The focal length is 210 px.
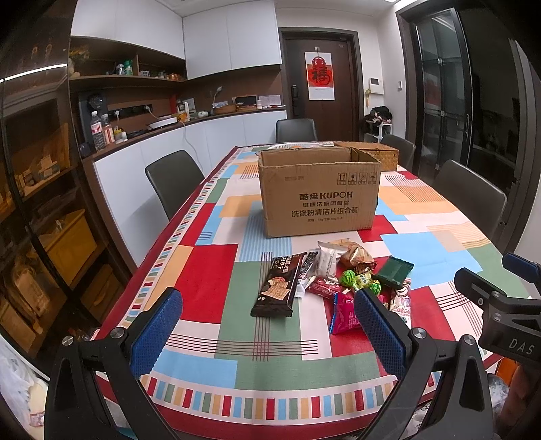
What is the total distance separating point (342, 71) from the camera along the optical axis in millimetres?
1894

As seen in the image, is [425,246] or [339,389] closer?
[339,389]

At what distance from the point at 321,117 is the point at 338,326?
2.617 metres

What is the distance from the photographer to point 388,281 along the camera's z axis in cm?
26.6

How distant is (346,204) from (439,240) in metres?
0.246

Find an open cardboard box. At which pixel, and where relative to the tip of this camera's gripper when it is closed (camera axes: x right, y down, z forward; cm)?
[320,193], offset (9.4, -10.2, 23.3)

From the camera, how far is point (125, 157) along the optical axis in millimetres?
869

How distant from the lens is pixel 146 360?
6.3cm

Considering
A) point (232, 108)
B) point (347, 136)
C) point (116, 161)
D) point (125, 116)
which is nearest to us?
point (116, 161)

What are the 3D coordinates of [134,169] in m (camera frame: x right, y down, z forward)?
(-0.744, -0.341, 0.947)

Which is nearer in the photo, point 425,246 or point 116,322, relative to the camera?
point 116,322

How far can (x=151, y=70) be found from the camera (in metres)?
1.354

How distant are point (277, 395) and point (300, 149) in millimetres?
466

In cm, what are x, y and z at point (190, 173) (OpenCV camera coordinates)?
(-41.9, -30.5, 103.9)

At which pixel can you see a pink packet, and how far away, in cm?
(343, 314), 23.7 cm

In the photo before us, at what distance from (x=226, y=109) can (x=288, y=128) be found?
0.767 metres

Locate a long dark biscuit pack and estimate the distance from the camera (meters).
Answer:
[278, 284], 0.291 meters

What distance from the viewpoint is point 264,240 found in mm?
419

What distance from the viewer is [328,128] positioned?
234.8 cm

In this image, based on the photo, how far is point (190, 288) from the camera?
0.323 metres

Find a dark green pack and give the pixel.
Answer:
(394,270)
